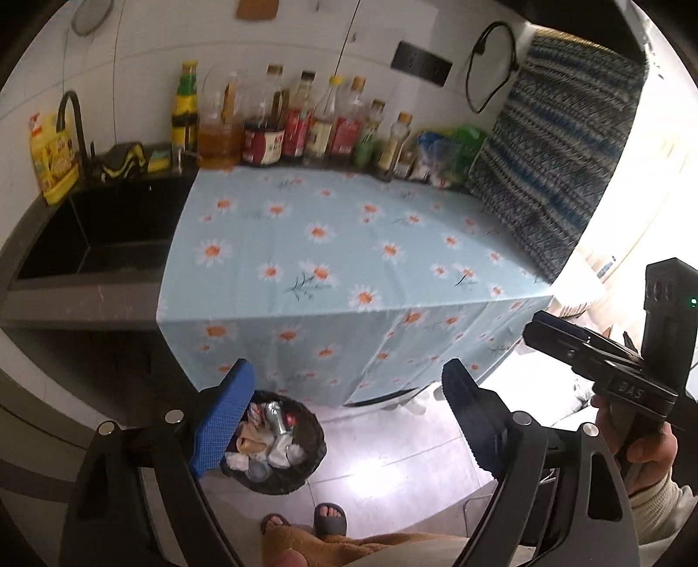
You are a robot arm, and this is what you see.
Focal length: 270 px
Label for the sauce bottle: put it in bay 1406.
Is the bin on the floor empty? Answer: No, it has rubbish in it.
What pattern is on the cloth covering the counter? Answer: It has white daisies with orange centres on a pale blue background.
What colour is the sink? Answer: Black.
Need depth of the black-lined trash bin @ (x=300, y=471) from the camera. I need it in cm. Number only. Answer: 51.7
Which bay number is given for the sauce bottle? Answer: The sauce bottle goes in bay 1406.
